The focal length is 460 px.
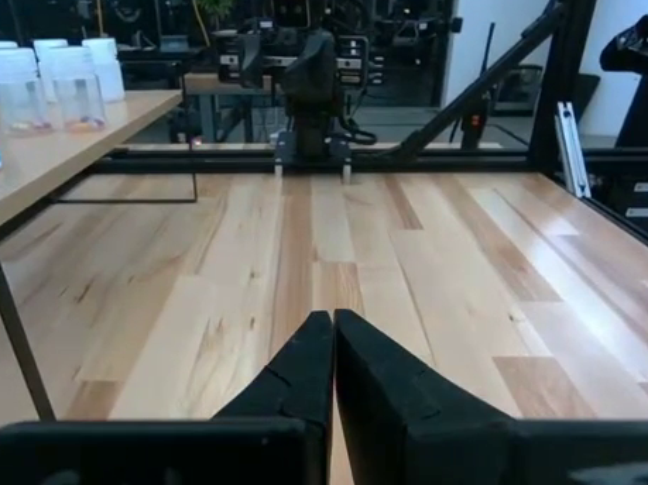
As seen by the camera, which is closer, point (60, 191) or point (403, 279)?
point (403, 279)

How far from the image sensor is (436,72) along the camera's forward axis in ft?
11.39

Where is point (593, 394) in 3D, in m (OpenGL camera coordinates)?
(0.181, -0.103, -0.320)

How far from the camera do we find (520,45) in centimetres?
69.5

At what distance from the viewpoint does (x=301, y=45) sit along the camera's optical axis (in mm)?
537

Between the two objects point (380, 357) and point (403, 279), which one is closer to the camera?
point (380, 357)

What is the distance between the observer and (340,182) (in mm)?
706

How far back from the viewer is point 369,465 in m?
0.07

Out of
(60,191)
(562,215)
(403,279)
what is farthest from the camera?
(60,191)

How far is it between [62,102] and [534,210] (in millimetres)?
555

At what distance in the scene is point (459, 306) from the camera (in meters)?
0.41

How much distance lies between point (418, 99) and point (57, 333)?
350.3cm

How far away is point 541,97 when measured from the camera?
0.72 metres

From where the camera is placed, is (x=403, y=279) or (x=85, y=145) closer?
(x=85, y=145)

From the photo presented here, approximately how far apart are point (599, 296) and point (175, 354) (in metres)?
0.38

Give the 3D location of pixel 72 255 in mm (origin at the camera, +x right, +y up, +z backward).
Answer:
(-274, -14, -476)

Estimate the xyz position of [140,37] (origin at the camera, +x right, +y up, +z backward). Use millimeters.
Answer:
(-1341, 1497, -3244)

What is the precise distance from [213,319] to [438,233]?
291mm

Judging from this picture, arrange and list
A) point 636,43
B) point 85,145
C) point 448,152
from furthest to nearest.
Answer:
point 636,43 > point 448,152 > point 85,145

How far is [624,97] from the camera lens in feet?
11.09

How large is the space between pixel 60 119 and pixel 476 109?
2.284ft

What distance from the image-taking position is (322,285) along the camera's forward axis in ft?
1.43

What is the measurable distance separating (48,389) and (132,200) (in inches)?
14.64
